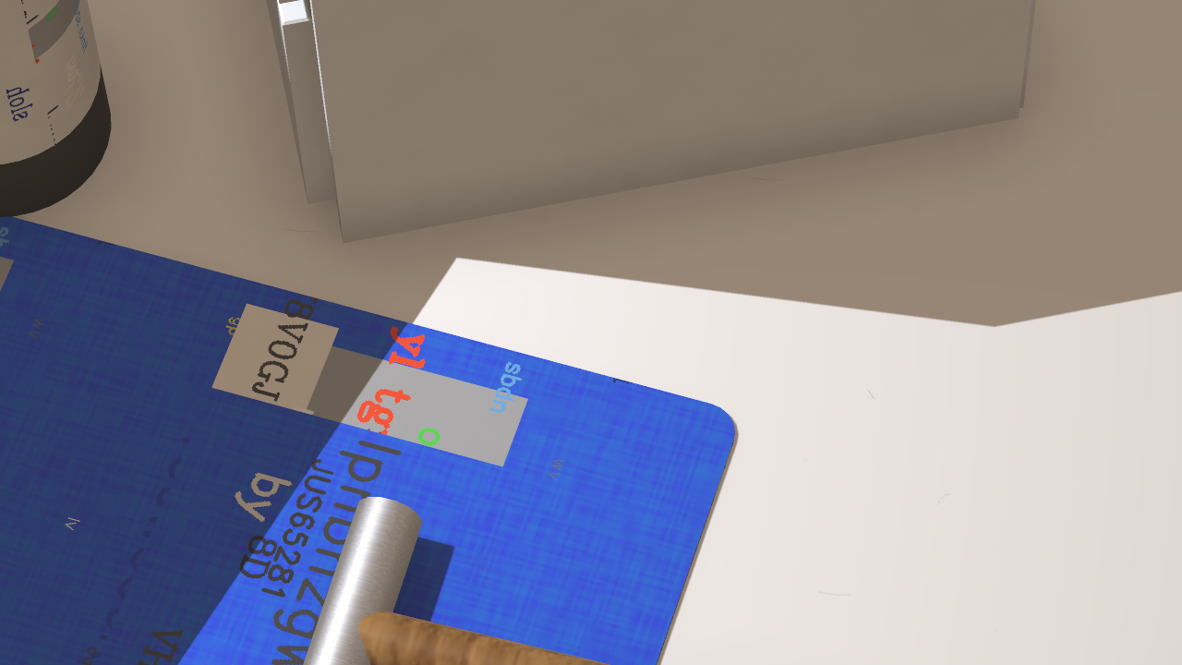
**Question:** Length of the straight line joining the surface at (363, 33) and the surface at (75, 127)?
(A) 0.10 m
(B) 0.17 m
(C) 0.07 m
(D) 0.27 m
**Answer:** B

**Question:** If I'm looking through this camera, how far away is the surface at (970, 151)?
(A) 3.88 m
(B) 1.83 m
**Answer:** B

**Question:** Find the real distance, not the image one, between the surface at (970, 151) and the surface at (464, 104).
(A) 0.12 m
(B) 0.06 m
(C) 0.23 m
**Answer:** C

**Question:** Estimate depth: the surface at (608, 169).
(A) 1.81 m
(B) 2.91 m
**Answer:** A

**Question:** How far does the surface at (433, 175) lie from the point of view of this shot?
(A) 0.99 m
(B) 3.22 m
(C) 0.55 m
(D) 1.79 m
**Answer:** D

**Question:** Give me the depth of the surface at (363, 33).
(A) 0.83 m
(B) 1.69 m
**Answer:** B

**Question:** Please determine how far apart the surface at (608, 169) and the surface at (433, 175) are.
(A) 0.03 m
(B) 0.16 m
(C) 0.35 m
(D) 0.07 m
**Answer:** D

